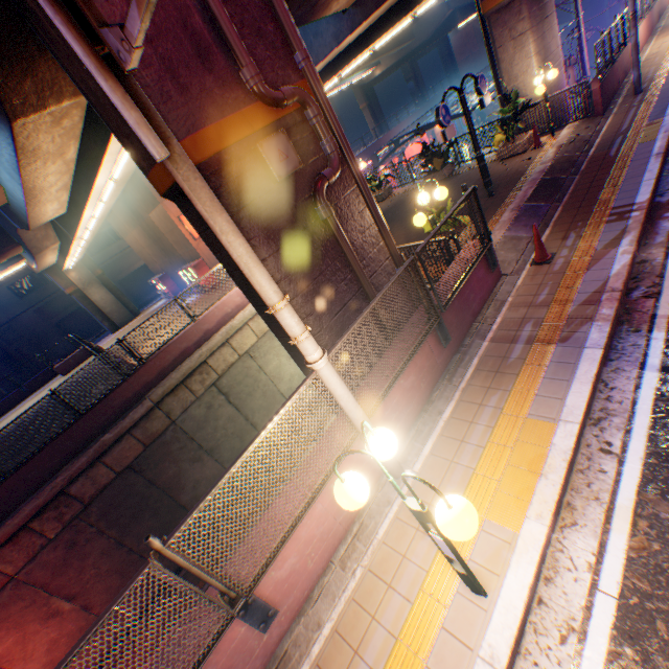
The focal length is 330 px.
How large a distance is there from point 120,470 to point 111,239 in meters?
36.7

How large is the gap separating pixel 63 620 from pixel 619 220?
63.7ft

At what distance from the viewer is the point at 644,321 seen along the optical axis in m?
5.06

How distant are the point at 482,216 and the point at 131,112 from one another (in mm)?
5798

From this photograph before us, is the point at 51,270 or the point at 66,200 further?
the point at 51,270

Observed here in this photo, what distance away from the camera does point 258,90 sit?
4.78 meters

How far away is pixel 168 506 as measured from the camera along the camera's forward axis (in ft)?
42.8

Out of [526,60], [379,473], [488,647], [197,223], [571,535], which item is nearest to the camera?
[488,647]

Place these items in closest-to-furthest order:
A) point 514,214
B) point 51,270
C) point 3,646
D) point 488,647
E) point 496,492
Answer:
point 488,647
point 496,492
point 514,214
point 3,646
point 51,270

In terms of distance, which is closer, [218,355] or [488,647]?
[488,647]

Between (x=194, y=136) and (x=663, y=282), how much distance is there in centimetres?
750

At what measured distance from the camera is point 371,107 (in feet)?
164

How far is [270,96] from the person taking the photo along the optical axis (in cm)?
487

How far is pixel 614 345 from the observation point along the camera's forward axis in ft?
16.4

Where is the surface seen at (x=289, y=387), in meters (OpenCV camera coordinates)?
(-2.24, 2.60, 16.45)

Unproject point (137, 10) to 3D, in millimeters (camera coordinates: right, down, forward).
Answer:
(-1136, -1865, 1929)

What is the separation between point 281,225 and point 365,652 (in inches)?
220

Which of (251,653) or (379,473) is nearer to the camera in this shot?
(251,653)

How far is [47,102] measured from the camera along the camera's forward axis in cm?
590

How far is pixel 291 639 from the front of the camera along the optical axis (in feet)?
12.7

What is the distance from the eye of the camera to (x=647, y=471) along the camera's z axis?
12.0 ft

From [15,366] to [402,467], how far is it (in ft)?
152

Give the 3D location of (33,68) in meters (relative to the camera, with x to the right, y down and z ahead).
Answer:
(-4.72, -4.18, 5.25)
